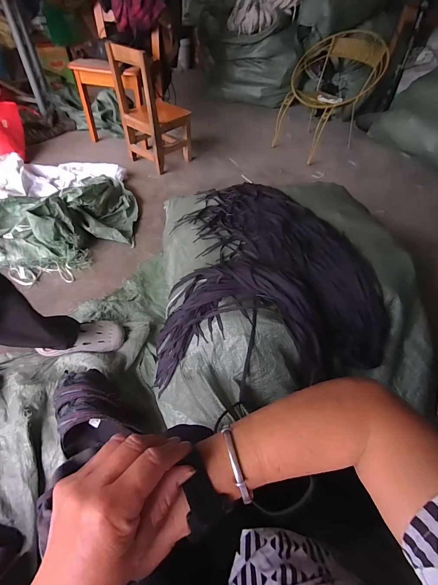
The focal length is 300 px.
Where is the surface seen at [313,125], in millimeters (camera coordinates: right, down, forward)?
(713, -1262, 2269)

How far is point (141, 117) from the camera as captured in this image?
1.826m

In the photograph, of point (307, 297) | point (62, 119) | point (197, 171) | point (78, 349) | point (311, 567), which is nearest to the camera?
point (311, 567)

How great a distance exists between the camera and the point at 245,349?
2.056 ft

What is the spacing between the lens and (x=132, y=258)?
1.263m

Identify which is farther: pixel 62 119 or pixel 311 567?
pixel 62 119

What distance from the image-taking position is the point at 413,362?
2.752 ft

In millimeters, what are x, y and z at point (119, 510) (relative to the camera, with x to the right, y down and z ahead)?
(-63, 138, 190)

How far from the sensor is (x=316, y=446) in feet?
0.810

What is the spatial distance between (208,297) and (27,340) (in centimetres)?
49.9

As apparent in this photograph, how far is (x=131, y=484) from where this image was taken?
20.1 cm

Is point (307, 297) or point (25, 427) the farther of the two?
point (25, 427)

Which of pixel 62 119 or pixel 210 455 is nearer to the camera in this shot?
pixel 210 455

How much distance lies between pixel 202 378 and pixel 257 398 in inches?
4.81

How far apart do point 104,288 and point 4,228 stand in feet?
2.053

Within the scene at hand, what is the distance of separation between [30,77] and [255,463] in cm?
281.8

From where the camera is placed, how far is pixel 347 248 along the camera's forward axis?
79.8 cm

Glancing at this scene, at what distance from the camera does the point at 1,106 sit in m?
1.659

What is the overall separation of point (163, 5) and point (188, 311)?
2.034 meters

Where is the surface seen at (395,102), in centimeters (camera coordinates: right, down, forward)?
(131.0, -140.9, 222.8)

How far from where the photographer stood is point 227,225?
91.9 centimetres

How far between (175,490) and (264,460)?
2.90 inches

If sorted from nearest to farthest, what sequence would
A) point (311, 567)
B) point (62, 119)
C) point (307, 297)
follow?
point (311, 567) < point (307, 297) < point (62, 119)
